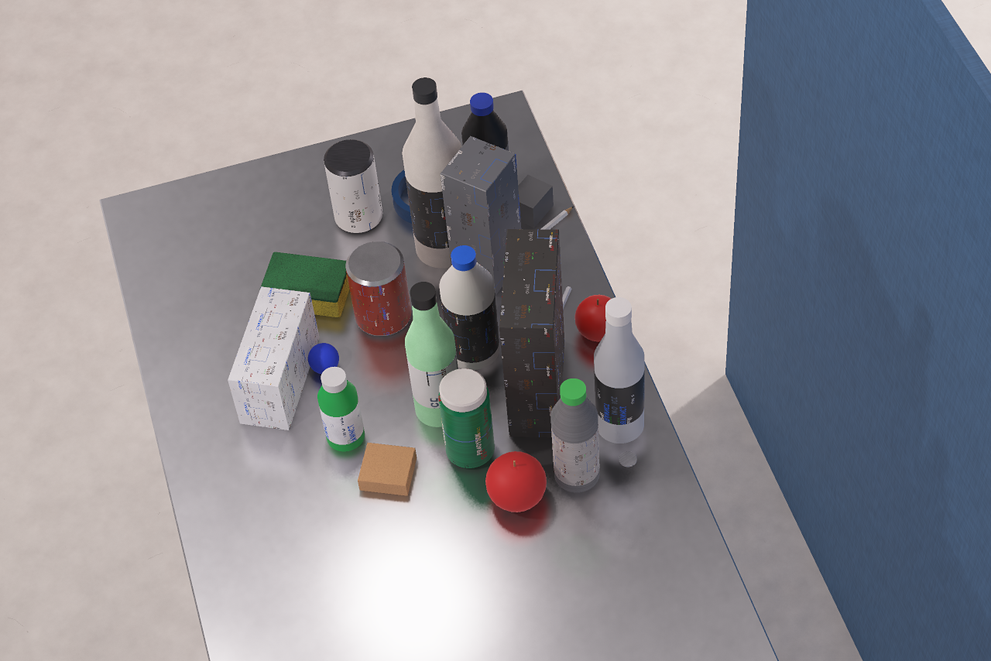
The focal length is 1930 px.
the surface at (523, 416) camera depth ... 235 cm
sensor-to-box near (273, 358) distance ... 237 cm
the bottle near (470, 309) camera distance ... 236 cm
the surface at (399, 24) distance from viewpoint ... 410 cm
